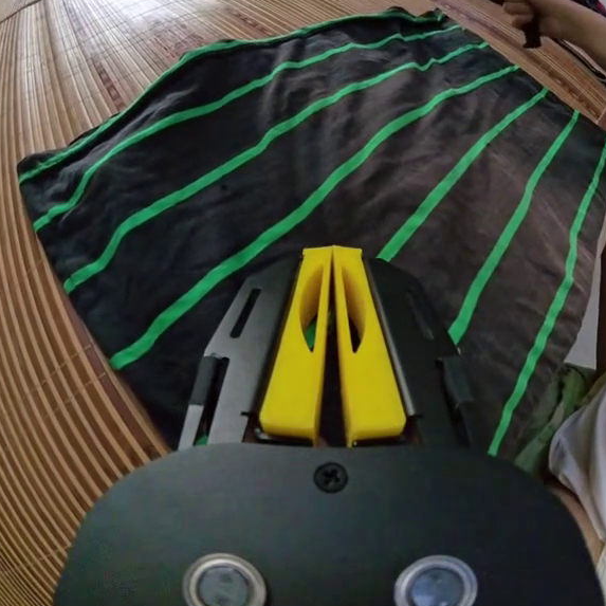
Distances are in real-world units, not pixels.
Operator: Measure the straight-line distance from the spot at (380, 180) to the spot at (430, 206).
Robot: roughly 2.1 inches
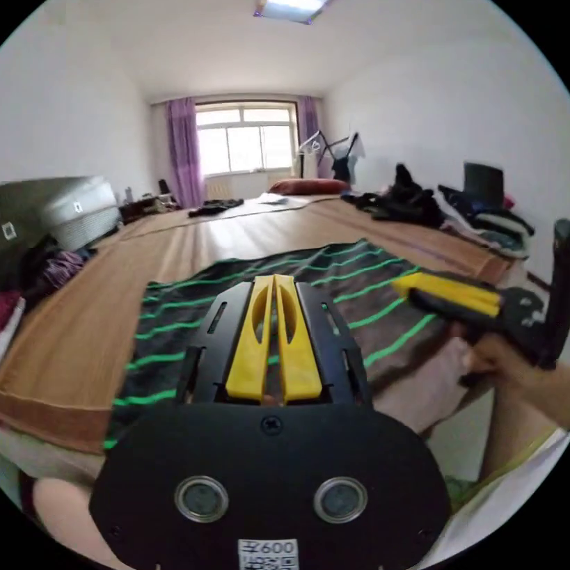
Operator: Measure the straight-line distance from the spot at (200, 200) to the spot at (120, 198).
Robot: roughly 94.2 inches
